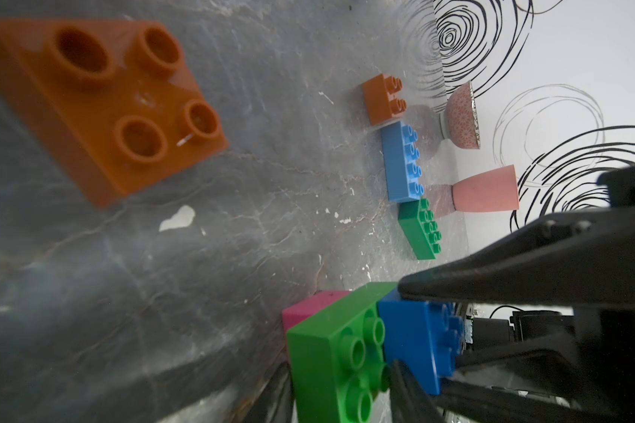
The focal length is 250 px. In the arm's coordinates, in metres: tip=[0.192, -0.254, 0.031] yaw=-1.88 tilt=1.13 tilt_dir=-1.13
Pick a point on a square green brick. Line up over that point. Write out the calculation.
Square green brick: at (333, 340)
Where the gripper would land: (339, 367)
Gap right in the picture ≈ -0.019 m
Gap up in the picture ≈ 0.014 m
Picture right, in the arm's axes = (cos(yaw), sin(yaw)) = (cos(-1.88), sin(-1.88)) = (-0.304, -0.953)
Picture up, in the arm's axes = (-sin(yaw), cos(yaw)) = (0.953, -0.304)
Move = gap right * picture right + gap up * picture up = -0.019 * (-0.304, -0.953) + 0.014 * (0.953, -0.304) = (0.019, 0.014) m
New position = tip + move = (0.192, -0.254) + (0.019, 0.014) = (0.211, -0.240) m
Distance to move = sqrt(0.019^2 + 0.014^2) = 0.024 m
Lined up before the move (within 0.02 m)? 0.024 >= 0.02, so no
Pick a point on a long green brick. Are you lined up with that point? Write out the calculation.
Long green brick: at (419, 227)
Where the gripper would land: (339, 367)
Gap right in the picture ≈ 0.153 m
Gap up in the picture ≈ 0.075 m
Picture right, in the arm's axes = (cos(yaw), sin(yaw)) = (cos(-1.88), sin(-1.88)) = (-0.304, -0.953)
Picture up, in the arm's axes = (-sin(yaw), cos(yaw)) = (0.953, -0.304)
Move = gap right * picture right + gap up * picture up = 0.153 * (-0.304, -0.953) + 0.075 * (0.953, -0.304) = (0.025, -0.169) m
New position = tip + move = (0.192, -0.254) + (0.025, -0.169) = (0.217, -0.423) m
Distance to move = sqrt(0.025^2 + (-0.169)^2) = 0.171 m
Lined up (within 0.02 m)? 0.171 >= 0.02, so no
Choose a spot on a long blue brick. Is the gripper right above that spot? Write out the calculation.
Long blue brick: at (402, 161)
Where the gripper would land: (339, 367)
Gap right in the picture ≈ 0.114 m
Gap up in the picture ≈ 0.125 m
Picture right, in the arm's axes = (cos(yaw), sin(yaw)) = (cos(-1.88), sin(-1.88)) = (-0.304, -0.953)
Picture up, in the arm's axes = (-sin(yaw), cos(yaw)) = (0.953, -0.304)
Move = gap right * picture right + gap up * picture up = 0.114 * (-0.304, -0.953) + 0.125 * (0.953, -0.304) = (0.084, -0.147) m
New position = tip + move = (0.192, -0.254) + (0.084, -0.147) = (0.276, -0.401) m
Distance to move = sqrt(0.084^2 + (-0.147)^2) = 0.169 m
Lined up (within 0.02 m)? 0.169 >= 0.02, so no
